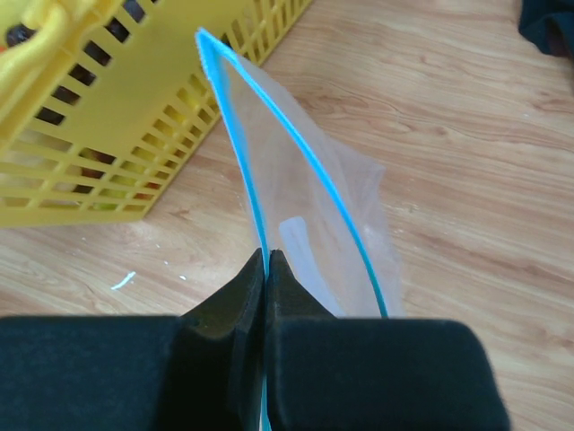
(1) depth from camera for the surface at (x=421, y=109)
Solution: 37.0 cm.
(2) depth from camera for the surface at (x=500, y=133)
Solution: 35.4 cm.
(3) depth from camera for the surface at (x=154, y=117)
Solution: 28.7 cm.
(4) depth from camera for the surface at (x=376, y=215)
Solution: 36.3 cm.
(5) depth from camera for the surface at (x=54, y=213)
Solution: 25.8 cm.
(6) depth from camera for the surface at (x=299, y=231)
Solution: 38.1 cm.
